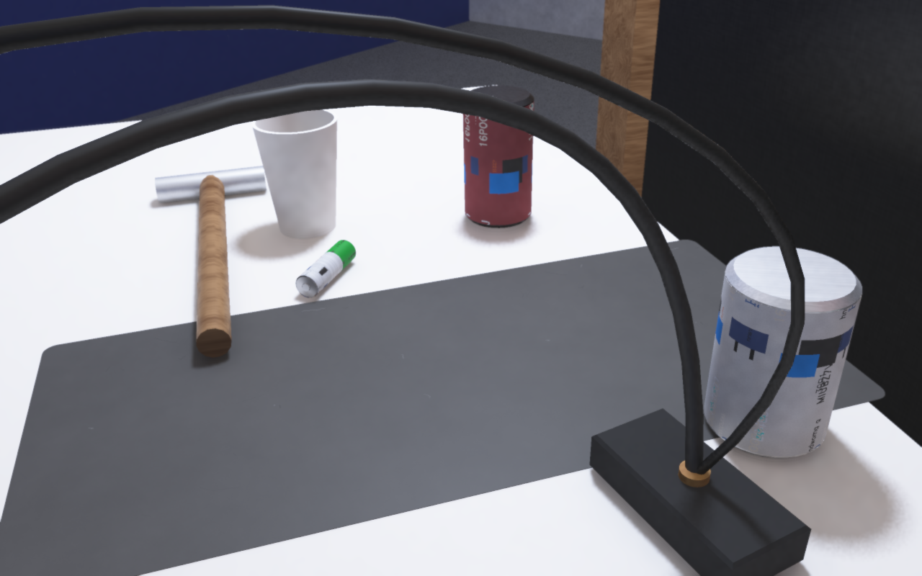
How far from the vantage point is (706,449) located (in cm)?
46.4

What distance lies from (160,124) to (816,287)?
1.162 ft

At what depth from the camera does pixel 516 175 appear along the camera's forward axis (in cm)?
75.9

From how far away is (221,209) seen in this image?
2.582 feet

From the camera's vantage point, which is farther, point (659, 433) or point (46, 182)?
point (659, 433)

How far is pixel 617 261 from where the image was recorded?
2.365 ft

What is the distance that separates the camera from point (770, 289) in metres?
0.453

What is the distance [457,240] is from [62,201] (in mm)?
432

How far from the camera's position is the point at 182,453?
1.676 feet

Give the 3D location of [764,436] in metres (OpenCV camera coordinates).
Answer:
(0.180, 0.088, 0.484)

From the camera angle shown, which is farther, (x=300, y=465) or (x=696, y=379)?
(x=300, y=465)

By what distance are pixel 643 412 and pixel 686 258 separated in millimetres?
230

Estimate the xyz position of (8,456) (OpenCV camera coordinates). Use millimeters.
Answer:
(-284, 105, 513)

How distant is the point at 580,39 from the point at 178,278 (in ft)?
12.824

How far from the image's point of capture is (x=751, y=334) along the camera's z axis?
461 millimetres

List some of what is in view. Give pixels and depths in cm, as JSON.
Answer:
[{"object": "cup", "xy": [301, 170], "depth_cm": 73.3}, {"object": "can", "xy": [498, 165], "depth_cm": 75.0}]

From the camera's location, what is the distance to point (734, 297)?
46.6cm
